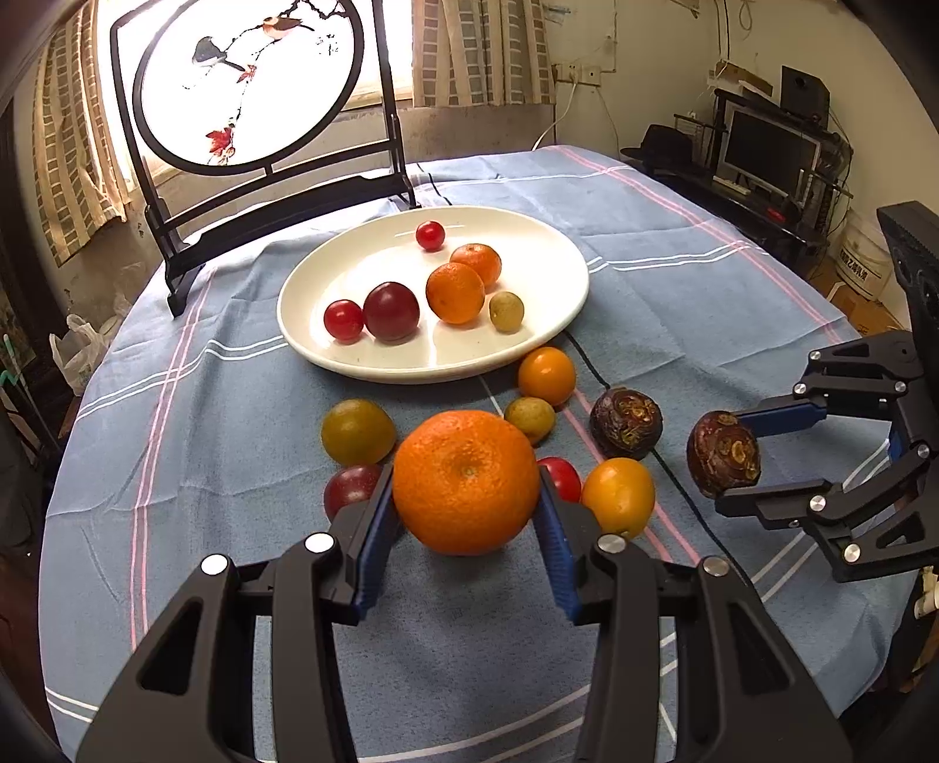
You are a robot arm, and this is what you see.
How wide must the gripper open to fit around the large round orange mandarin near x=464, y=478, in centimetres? 4.2 cm
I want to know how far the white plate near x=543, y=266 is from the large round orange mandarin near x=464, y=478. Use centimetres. 26.0 cm
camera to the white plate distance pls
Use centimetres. 30.6 cm
